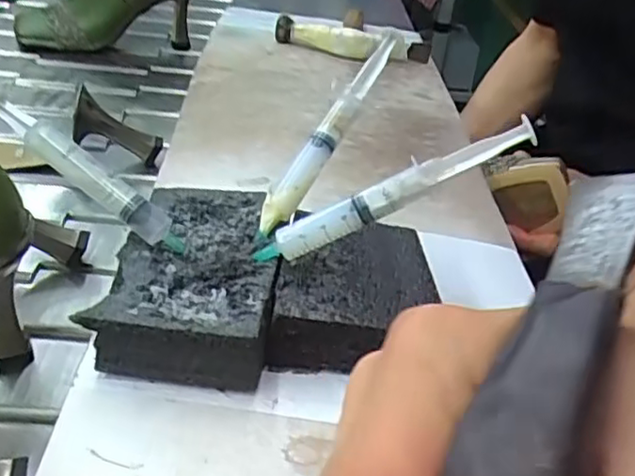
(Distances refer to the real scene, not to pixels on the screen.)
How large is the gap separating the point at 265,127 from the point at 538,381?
44.6 cm

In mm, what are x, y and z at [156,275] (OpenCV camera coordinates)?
(-78, 18, 324)

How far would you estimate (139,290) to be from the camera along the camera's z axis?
313 mm

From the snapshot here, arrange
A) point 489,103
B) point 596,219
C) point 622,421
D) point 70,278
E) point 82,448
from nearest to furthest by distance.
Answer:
point 622,421, point 596,219, point 82,448, point 70,278, point 489,103

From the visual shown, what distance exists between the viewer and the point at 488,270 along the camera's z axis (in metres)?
0.448

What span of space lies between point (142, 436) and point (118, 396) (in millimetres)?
27

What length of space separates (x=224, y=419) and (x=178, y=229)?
115 mm

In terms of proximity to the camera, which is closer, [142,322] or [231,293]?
[142,322]

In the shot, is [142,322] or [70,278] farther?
[70,278]

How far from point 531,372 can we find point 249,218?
26.6 centimetres

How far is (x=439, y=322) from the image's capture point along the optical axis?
0.488 feet

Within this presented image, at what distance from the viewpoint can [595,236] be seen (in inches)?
6.31

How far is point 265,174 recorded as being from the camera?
18.99 inches

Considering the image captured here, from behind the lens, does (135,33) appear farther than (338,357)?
Yes

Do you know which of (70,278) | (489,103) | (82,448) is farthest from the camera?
(489,103)

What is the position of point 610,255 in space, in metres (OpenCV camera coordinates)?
(0.068, 0.004, 0.153)

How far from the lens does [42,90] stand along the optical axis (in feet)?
2.333

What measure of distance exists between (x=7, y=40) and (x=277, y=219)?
637 millimetres

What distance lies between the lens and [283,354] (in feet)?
1.054

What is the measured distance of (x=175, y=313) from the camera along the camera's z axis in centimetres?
30.7

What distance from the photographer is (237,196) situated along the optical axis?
392 mm

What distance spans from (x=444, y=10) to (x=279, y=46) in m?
1.839

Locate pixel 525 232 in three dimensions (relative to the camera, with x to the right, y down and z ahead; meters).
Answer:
(0.182, -0.005, 0.577)
